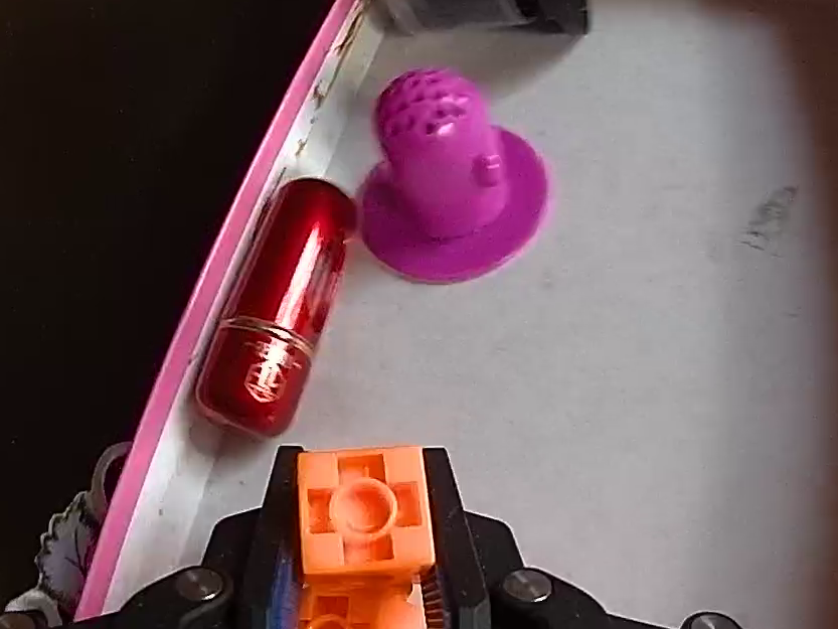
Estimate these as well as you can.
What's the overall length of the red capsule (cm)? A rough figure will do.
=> Approximately 7 cm.
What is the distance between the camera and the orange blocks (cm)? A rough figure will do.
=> Approximately 10 cm.
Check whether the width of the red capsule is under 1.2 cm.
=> No.
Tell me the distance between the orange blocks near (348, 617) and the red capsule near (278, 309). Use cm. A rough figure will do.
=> Approximately 8 cm.
